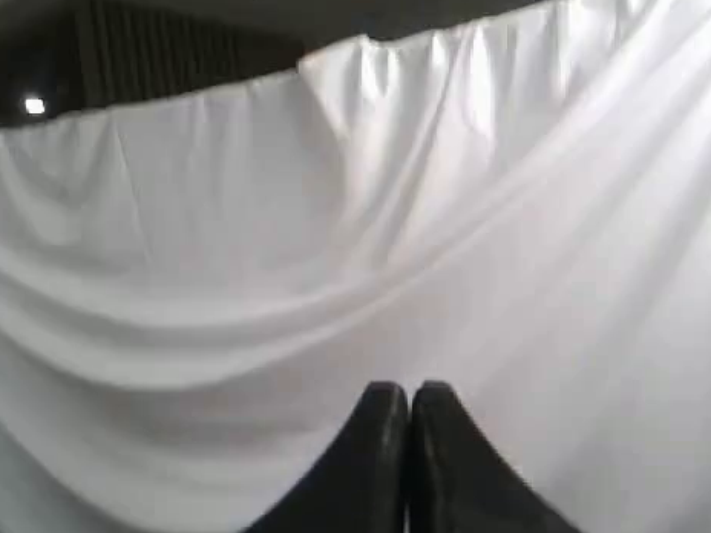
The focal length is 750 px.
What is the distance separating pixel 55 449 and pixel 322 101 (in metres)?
0.923

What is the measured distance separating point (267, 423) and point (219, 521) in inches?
8.64

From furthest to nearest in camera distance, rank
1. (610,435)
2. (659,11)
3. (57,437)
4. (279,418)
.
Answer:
(57,437)
(279,418)
(610,435)
(659,11)

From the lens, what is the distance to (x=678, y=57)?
3.387 ft

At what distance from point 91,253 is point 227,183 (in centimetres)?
37.4

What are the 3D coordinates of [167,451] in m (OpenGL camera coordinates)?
(-0.371, -0.367, -1.532)

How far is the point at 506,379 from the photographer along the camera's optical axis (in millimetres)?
1194

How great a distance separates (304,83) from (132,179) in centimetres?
44.7

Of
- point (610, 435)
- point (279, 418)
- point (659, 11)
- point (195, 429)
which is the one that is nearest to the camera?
point (659, 11)

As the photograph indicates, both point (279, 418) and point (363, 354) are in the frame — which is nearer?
point (363, 354)

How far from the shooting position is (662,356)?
108.0 cm

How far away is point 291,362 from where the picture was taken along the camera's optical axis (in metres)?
1.374

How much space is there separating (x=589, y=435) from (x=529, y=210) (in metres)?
0.356

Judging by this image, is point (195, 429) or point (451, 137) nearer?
point (451, 137)

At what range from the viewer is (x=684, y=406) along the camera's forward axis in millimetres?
1074

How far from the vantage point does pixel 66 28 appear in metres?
3.440

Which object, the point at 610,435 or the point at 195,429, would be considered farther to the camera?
the point at 195,429

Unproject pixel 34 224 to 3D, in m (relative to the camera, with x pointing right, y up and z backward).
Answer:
(-0.677, 0.089, -1.652)

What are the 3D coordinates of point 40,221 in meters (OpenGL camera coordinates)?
(-0.664, 0.096, -1.651)

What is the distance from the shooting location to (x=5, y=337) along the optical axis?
1.694 meters

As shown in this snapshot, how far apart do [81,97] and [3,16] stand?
1.520 ft

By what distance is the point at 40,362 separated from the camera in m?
1.639

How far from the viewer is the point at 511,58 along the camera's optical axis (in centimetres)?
114.9
